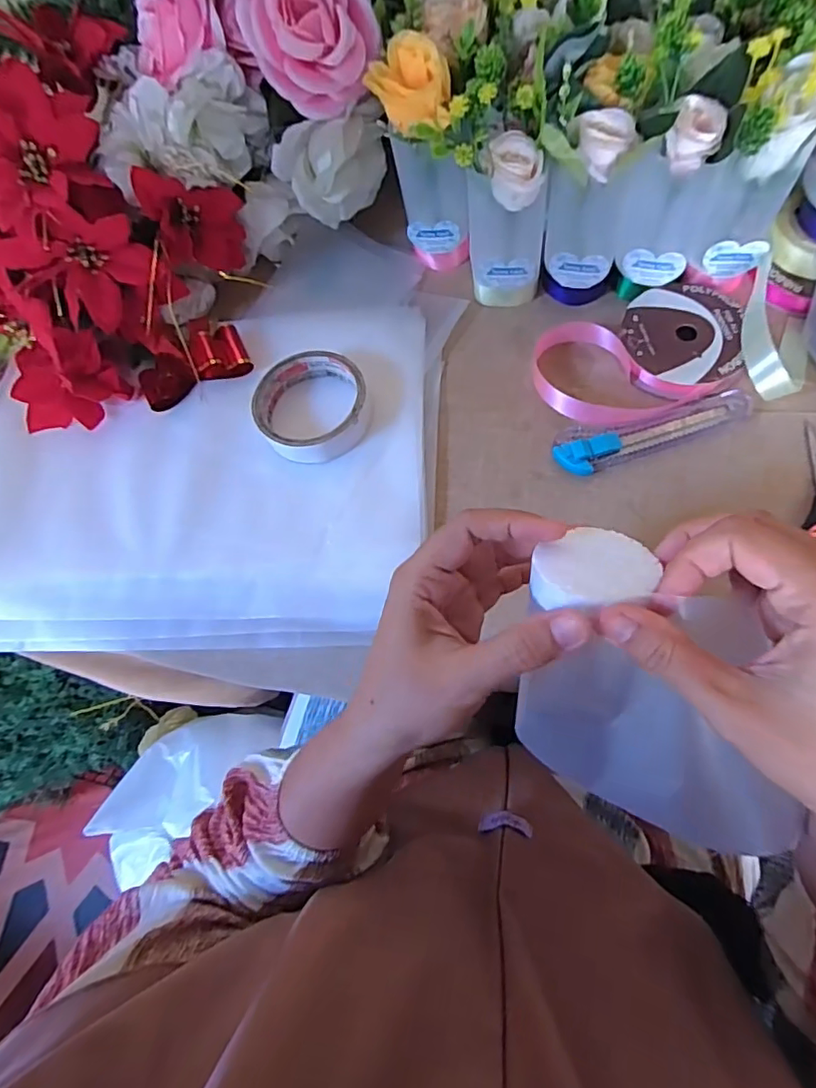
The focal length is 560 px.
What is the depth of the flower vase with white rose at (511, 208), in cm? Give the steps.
Edges: (506, 132), (506, 307)
True size ~ 13.4 cm
Size in the image = 307 - 132 = 175 px
Depth = focal length * true size / size in the image = 560 * 13.4 / 175 = 42.9 cm
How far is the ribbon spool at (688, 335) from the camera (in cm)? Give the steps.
Edges: (618, 335), (740, 335)
True size ~ 9.3 cm
Size in the image = 740 - 618 = 122 px
Depth = focal length * true size / size in the image = 560 * 9.3 / 122 = 42.7 cm
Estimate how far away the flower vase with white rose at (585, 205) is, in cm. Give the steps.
Edges: (605, 107), (569, 305)
True size ~ 15.0 cm
Size in the image = sqrt((605 - 569)**2 + (305 - 107)**2) = 201 px
Depth = focal length * true size / size in the image = 560 * 15.0 / 201 = 41.8 cm
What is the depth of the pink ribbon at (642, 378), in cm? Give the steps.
Edges: (543, 333), (706, 397)
True size ~ 13.1 cm
Size in the image = sqrt((706 - 543)**2 + (397 - 333)**2) = 175 px
Depth = focal length * true size / size in the image = 560 * 13.1 / 175 = 41.9 cm
